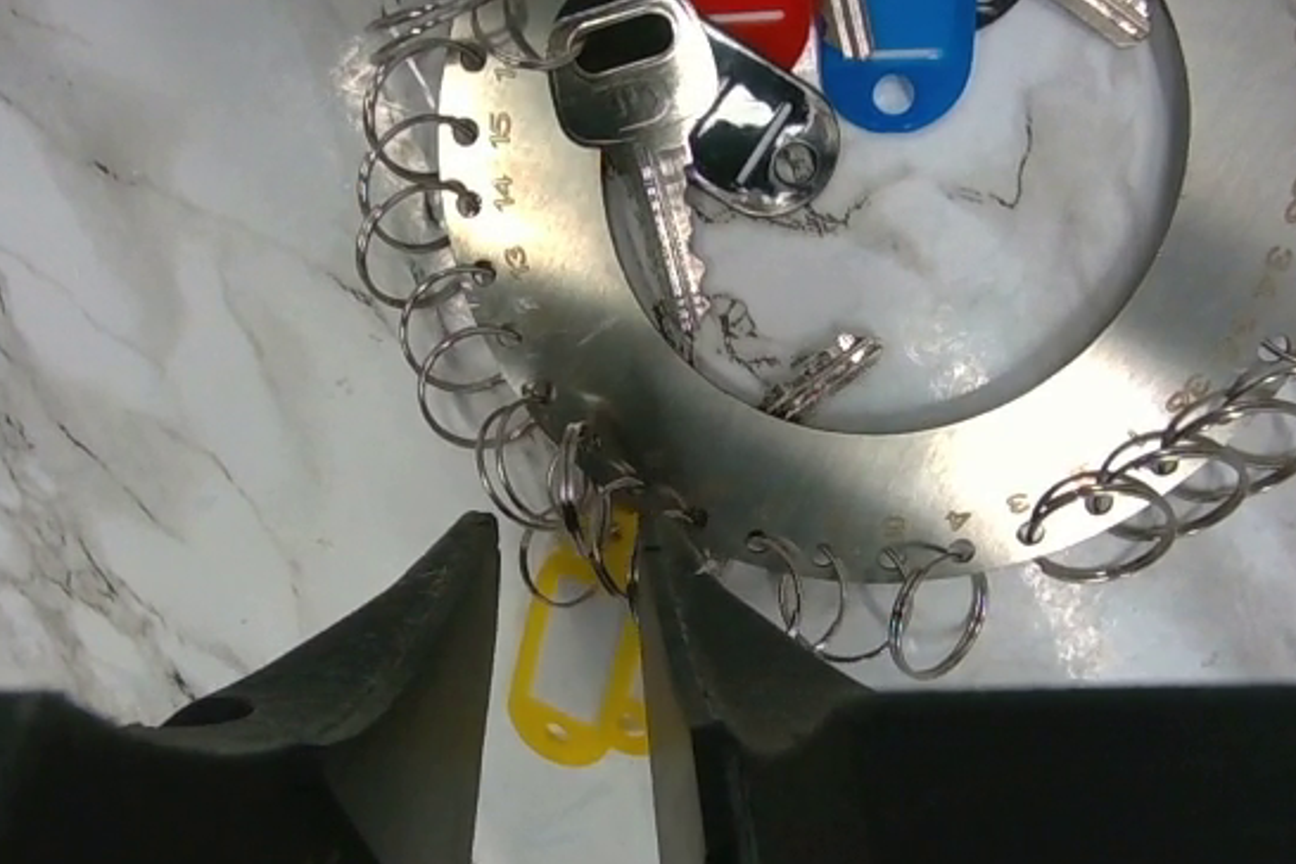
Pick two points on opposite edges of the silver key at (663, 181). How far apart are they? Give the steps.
True span: about 5.1 cm
Edge pixels: (613, 4), (702, 316)
Span in the image = sqrt((702 - 613)^2 + (316 - 4)^2) = 324 px
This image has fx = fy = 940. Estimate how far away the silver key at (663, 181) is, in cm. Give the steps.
Distance = focal length * true span / span in the image = 940 * 5.1 / 324 = 14.8 cm
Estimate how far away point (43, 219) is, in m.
0.172
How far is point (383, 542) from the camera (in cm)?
17.9
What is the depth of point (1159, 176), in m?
0.143
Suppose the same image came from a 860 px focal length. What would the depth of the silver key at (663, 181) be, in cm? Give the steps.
Distance = focal length * true span / span in the image = 860 * 5.1 / 324 = 13.5 cm
